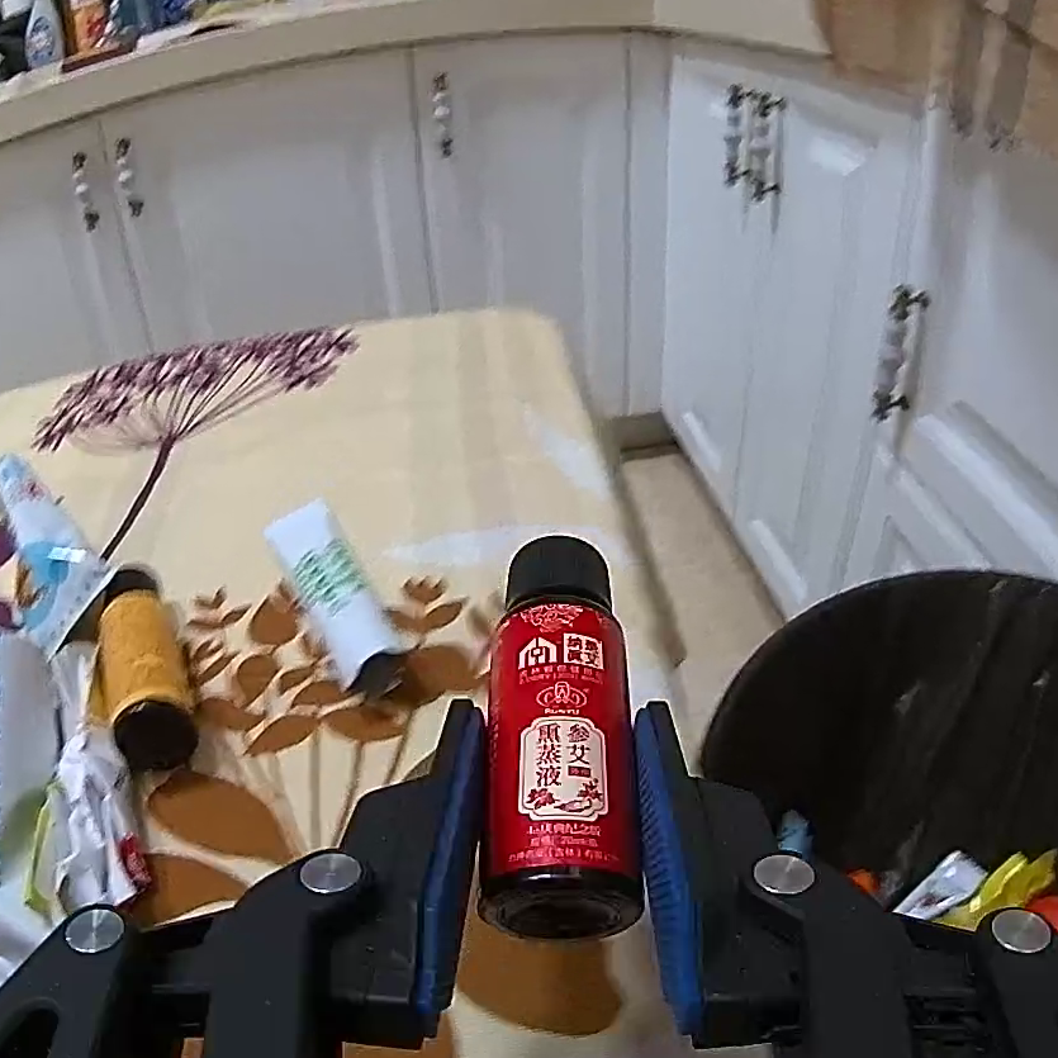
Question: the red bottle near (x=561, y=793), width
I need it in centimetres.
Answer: 2.1 centimetres

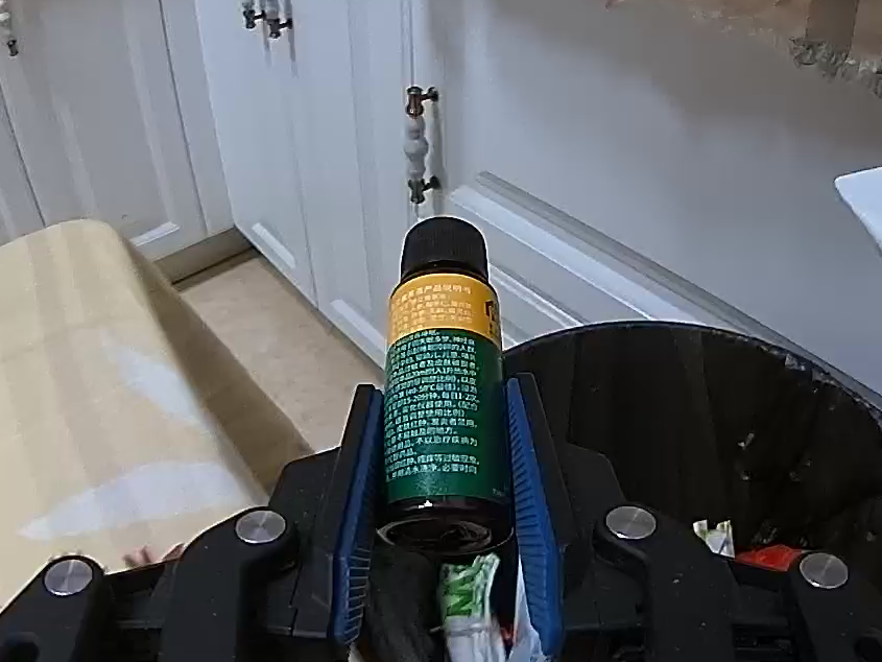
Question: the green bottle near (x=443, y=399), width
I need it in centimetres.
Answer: 2.1 centimetres

